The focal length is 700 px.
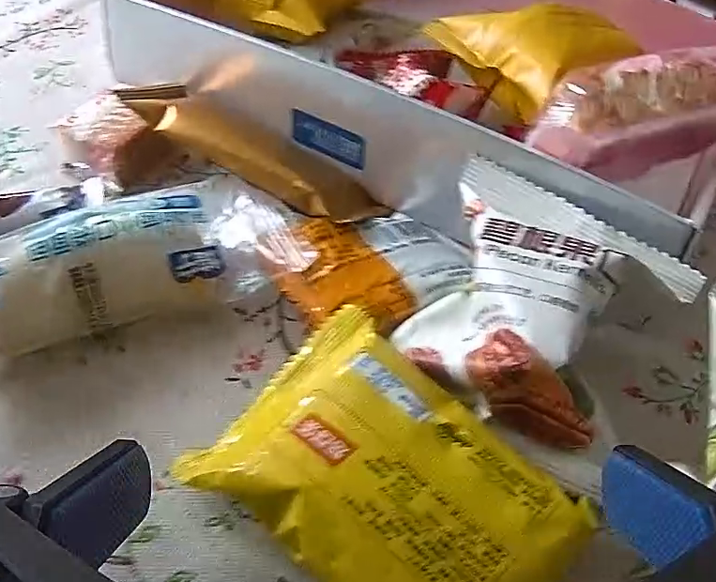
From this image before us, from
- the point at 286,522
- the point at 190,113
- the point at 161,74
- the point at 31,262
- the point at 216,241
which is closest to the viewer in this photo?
the point at 286,522

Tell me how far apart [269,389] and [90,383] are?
0.180 feet

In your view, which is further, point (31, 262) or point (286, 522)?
point (31, 262)

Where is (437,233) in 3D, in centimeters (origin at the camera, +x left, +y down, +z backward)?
(-2.7, -1.9, -23.1)

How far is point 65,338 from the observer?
0.188 m

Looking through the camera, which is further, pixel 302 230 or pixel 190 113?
pixel 190 113

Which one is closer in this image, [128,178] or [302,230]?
[302,230]

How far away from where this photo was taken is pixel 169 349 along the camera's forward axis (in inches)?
7.72

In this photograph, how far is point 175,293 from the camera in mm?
197

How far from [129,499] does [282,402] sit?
0.181ft

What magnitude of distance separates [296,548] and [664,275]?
119 millimetres

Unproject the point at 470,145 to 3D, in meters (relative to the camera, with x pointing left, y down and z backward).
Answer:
(-0.034, -0.044, -0.208)

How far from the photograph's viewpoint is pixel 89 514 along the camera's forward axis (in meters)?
0.101

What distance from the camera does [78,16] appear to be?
0.358 m

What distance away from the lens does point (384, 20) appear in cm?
30.8

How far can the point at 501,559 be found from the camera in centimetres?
13.8

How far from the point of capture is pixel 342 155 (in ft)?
0.789

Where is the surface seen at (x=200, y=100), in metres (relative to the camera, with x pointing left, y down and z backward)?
(0.058, -0.069, -0.245)

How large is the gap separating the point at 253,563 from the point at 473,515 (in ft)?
0.174

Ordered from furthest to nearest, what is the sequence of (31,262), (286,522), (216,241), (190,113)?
(190,113), (216,241), (31,262), (286,522)

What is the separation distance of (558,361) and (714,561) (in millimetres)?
88

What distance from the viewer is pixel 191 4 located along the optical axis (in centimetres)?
26.6

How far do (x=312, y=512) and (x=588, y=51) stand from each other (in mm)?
204
